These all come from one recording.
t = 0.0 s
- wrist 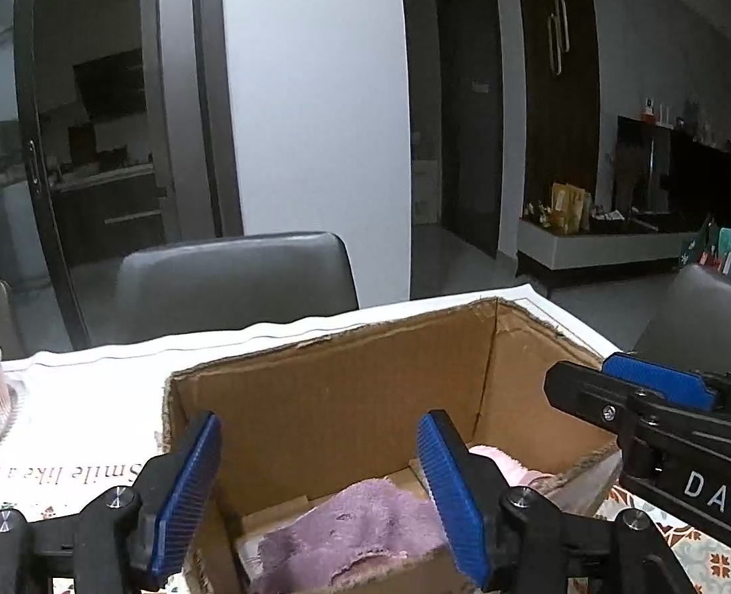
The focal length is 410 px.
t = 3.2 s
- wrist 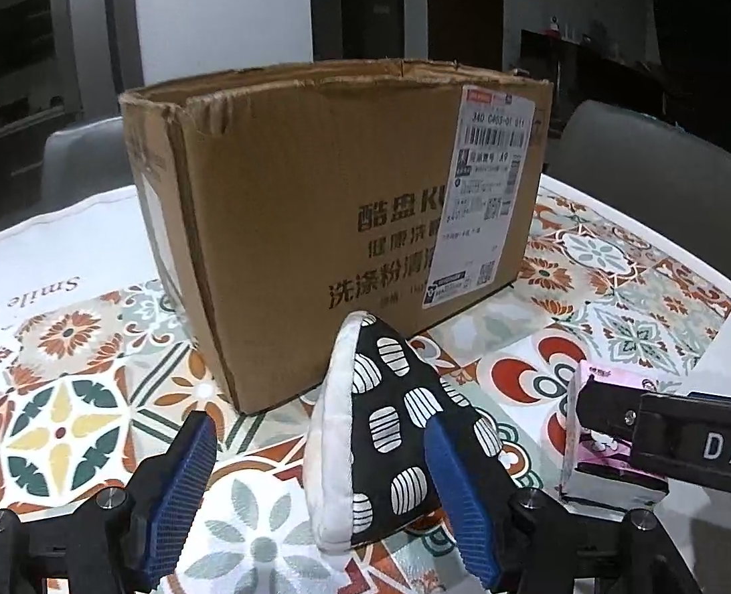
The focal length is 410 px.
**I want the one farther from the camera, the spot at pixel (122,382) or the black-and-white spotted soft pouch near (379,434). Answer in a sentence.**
I think the spot at pixel (122,382).

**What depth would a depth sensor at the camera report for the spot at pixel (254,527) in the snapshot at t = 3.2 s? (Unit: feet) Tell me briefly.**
Approximately 0.5 feet.

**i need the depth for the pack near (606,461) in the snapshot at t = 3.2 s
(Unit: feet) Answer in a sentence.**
It's 0.5 feet away.

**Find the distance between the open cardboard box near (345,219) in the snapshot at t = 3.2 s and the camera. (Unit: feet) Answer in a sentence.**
It's 0.5 feet away.

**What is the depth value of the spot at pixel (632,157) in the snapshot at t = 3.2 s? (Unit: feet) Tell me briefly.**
Estimated at 1.6 feet.

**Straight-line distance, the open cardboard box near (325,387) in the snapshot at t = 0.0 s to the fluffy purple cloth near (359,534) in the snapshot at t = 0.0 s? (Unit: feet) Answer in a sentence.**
They're about 0.3 feet apart.

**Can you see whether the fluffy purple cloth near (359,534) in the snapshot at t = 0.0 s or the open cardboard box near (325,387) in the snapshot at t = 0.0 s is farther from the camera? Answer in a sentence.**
The open cardboard box is the more distant one.

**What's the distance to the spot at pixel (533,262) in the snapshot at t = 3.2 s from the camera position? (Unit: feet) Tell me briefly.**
Approximately 1.1 feet.

